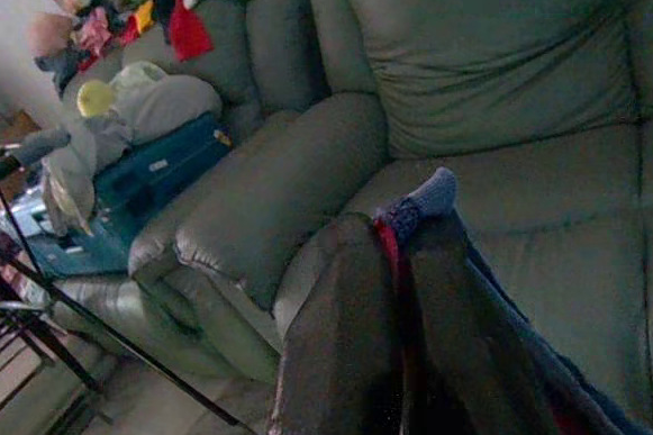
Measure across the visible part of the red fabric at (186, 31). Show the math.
Real span ≈ 13.5 cm
Opposite edges: (175, 5), (197, 55)
Span in the image = √((197 - 175)² + (55 - 5)²) = 55 px
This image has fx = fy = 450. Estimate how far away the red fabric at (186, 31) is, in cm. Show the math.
Distance from the camera = focal length × real span / span in the image = 450 × 13.5 / 55 = 110.5 cm
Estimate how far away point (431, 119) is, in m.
0.895
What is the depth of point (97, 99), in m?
1.116
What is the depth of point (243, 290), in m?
0.751
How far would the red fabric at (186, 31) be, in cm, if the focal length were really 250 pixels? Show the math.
Distance from the camera = focal length × real span / span in the image = 250 × 13.5 / 55 = 61.4 cm
